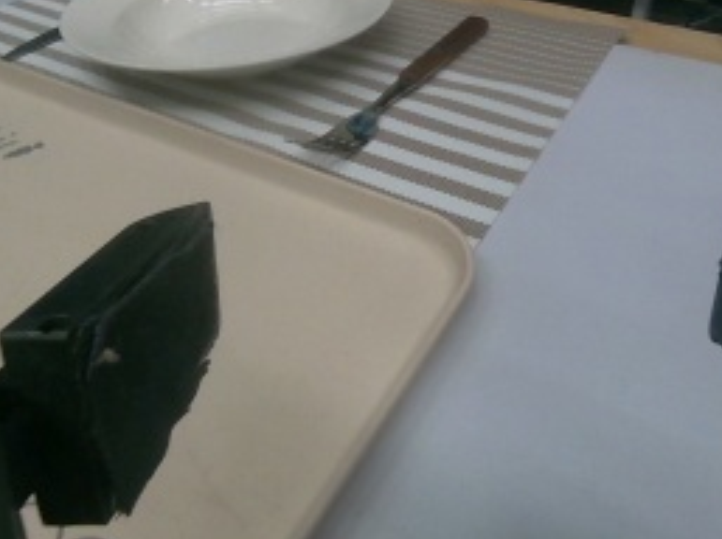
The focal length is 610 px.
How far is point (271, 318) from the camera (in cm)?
23.3
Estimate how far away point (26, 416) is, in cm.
6.2
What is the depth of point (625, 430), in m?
0.198
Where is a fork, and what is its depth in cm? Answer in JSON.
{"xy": [358, 127], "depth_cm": 33.7}
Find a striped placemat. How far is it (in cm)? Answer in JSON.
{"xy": [450, 155], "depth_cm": 31.8}
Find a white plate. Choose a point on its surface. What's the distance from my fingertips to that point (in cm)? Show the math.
Where the fingertips would meet: at (452, 240), depth ~ 11.2 cm
White plate: at (223, 12), depth ~ 45.0 cm
Ahead = object depth - fingertip depth = 45.0 - 11.2 = 33.8 cm
Right of the fingertips ~ -14.2 cm
Down from the fingertips ~ -14.8 cm
Distance = sqrt(ahead**2 + right**2 + down**2) = sqrt(33.8**2 + (-14.2)**2 + (-14.8)**2) = 39.5 cm
